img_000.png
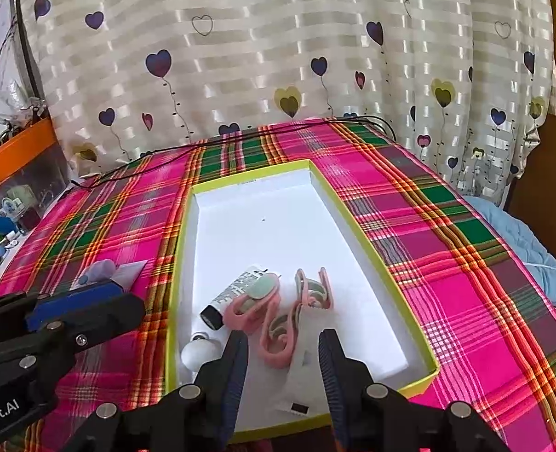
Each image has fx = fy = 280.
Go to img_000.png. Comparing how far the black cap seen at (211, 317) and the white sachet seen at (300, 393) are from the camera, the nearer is the white sachet.
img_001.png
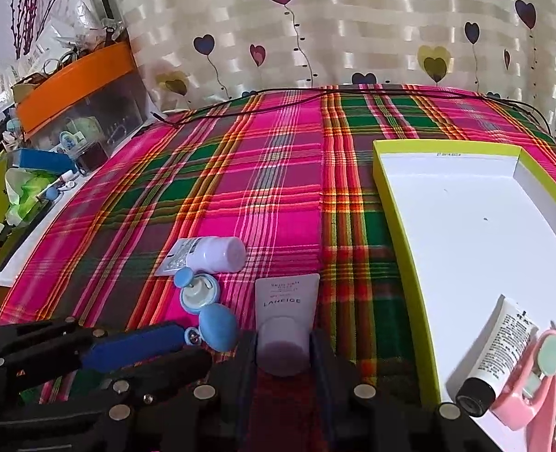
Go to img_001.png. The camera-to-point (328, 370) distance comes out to 3 in.
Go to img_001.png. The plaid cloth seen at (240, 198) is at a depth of 10 in.
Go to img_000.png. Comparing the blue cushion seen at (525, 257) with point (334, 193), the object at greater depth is the blue cushion seen at (525, 257).
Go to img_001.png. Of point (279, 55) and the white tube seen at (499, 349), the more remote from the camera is point (279, 55).
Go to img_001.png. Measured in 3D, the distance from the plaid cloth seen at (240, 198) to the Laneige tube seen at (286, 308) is 5 in.
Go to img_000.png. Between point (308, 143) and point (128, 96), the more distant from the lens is point (128, 96).
